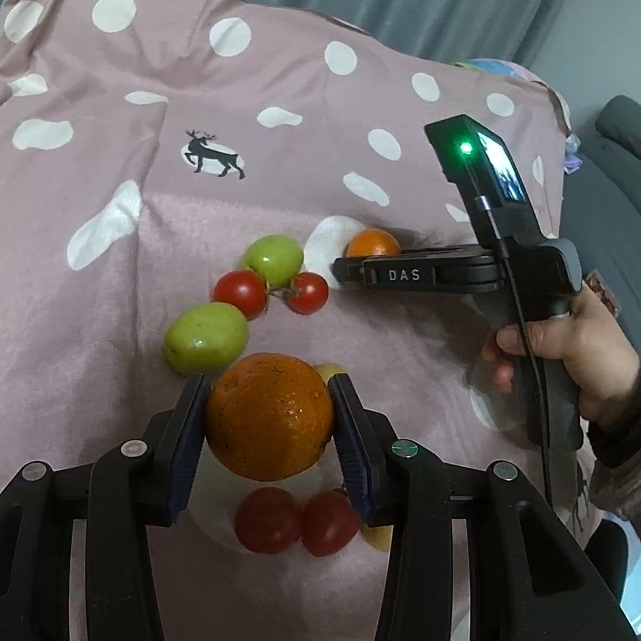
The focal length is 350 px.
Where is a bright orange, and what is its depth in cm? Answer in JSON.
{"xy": [268, 420], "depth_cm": 9.1}
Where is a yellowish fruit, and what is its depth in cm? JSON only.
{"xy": [378, 537], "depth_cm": 12.7}
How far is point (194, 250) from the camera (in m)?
0.230
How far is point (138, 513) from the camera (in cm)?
6.0
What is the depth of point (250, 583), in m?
0.110
